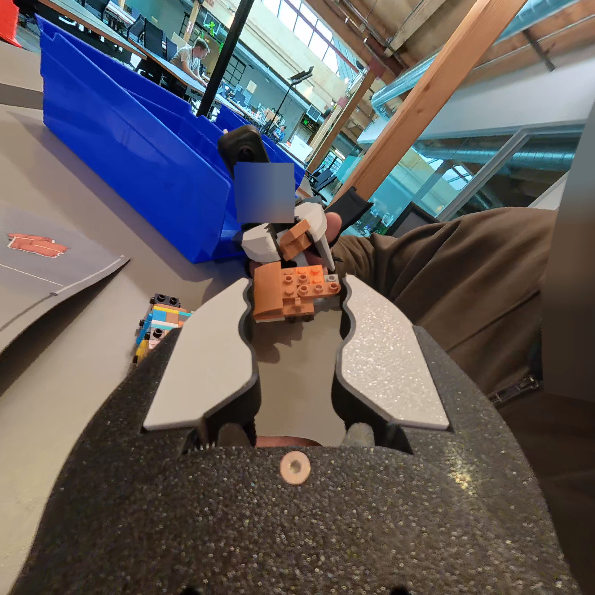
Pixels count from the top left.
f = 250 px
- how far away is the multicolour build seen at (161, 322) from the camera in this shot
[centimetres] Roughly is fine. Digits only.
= 16
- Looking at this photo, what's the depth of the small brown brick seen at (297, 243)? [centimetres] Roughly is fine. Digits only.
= 17
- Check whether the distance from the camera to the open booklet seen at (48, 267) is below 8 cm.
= no
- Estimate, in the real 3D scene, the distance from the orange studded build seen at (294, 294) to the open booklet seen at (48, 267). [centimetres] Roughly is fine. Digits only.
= 15
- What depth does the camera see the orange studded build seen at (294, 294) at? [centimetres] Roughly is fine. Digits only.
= 13
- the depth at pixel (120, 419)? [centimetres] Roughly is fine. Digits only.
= 6
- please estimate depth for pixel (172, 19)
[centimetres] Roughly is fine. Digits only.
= 478
